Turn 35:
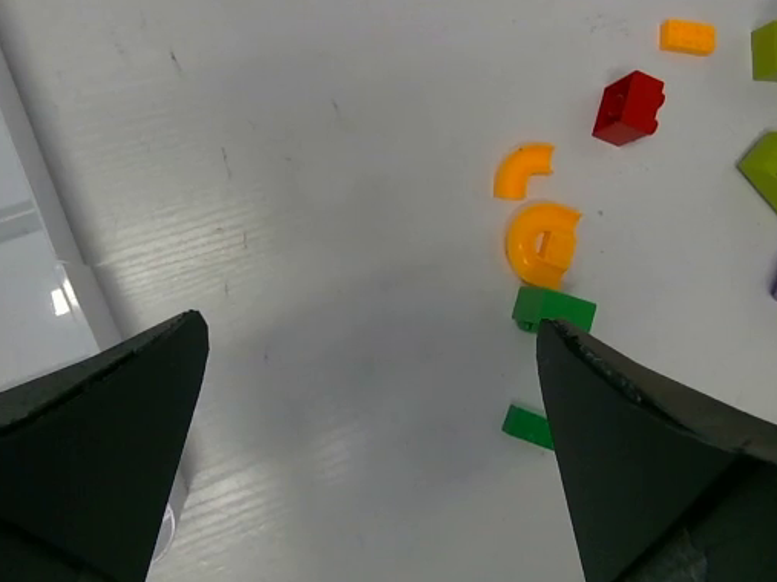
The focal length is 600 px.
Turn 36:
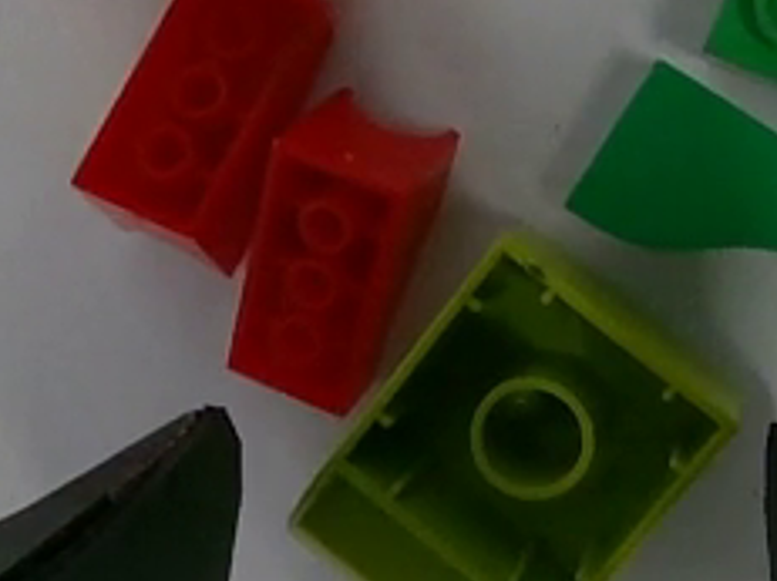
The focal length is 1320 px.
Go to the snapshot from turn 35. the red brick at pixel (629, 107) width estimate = 3.2 cm
